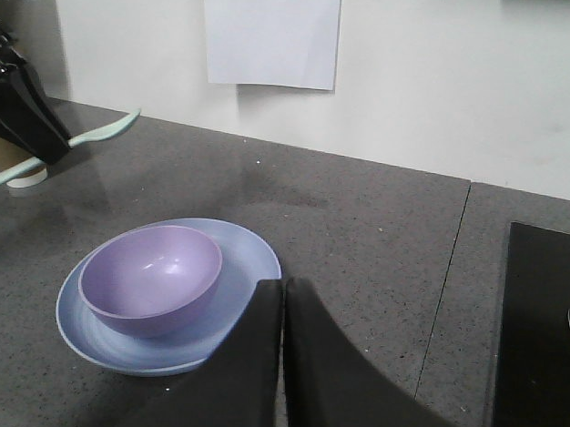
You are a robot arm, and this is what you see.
[request] Locate the plate with one point.
[reply] (250,259)
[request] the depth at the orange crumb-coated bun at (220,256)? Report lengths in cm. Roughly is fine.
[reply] can't see any orange crumb-coated bun
